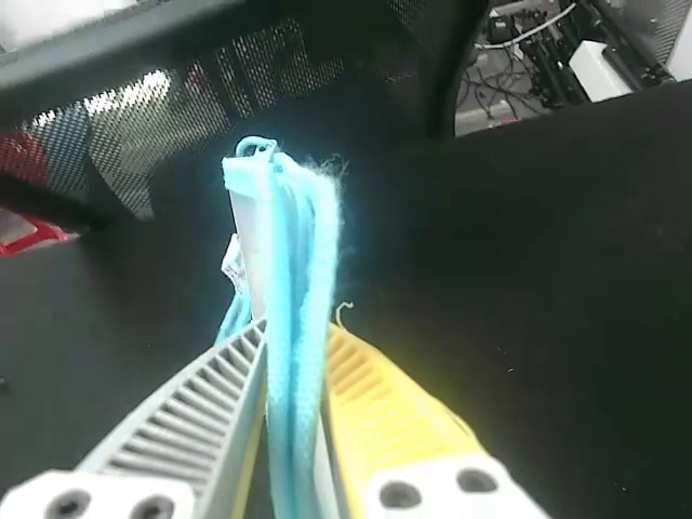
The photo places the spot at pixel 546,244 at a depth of 36 cm.
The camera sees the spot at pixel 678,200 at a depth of 36 cm.
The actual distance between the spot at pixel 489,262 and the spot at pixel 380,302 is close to 9 cm.
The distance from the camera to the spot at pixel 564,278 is 35 cm.
